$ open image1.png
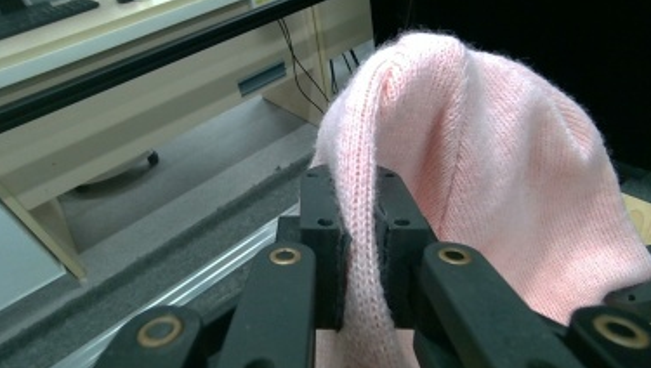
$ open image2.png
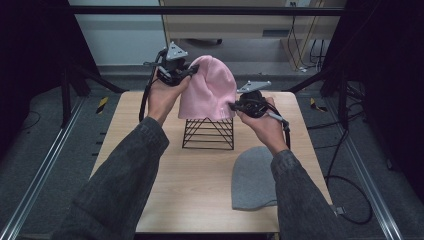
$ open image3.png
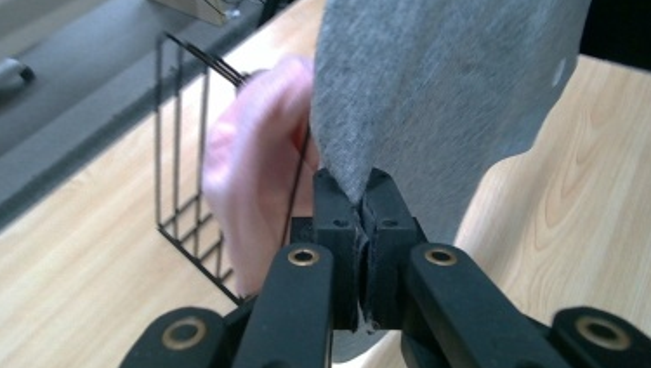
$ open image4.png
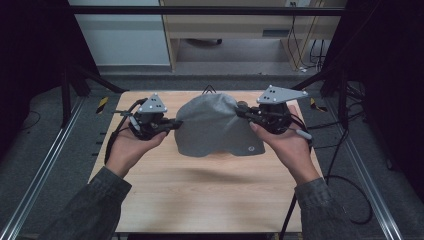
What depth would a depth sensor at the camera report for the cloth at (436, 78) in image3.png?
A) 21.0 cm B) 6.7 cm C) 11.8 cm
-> C
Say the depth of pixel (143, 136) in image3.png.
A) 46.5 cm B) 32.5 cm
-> A
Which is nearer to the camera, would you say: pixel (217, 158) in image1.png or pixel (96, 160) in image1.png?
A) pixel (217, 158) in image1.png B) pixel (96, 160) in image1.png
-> B
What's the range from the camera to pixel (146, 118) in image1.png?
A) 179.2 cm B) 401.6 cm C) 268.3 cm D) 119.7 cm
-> D
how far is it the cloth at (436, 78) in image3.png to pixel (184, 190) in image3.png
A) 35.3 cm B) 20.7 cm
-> A
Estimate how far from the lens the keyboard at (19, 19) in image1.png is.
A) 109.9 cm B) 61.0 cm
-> A
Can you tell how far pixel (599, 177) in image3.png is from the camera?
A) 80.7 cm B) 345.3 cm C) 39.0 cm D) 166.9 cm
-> C
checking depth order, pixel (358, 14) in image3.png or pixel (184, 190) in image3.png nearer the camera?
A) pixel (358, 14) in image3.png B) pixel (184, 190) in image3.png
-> A
